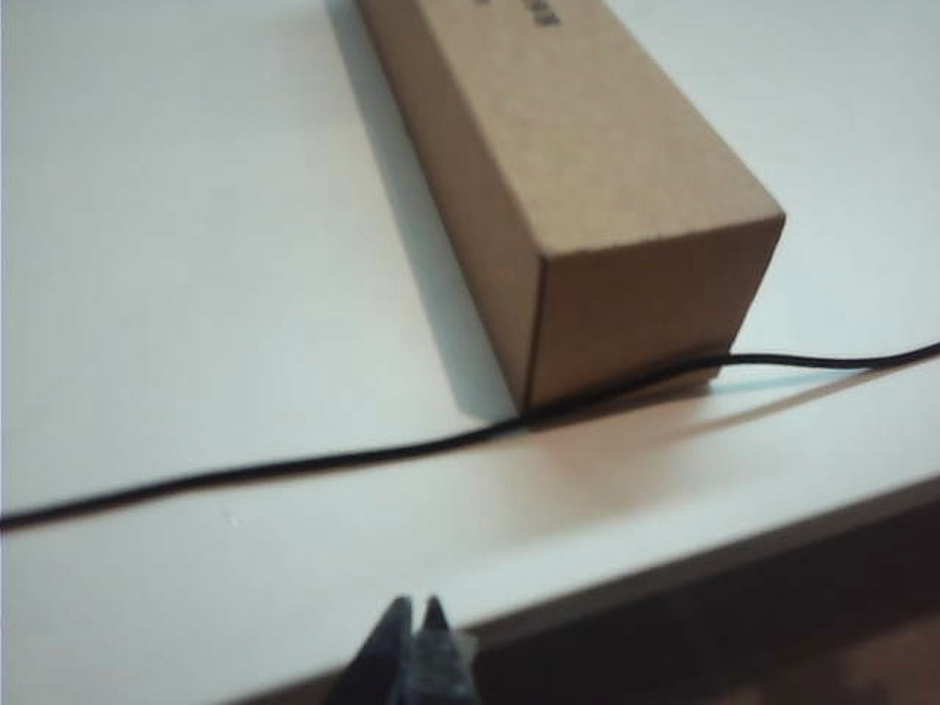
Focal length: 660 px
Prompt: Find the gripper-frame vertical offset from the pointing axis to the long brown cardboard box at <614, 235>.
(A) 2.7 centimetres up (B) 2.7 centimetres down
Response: (A)

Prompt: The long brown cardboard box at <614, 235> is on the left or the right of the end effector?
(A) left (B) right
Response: (B)

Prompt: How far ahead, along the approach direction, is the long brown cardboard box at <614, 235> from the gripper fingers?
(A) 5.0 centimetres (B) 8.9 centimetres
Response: (B)

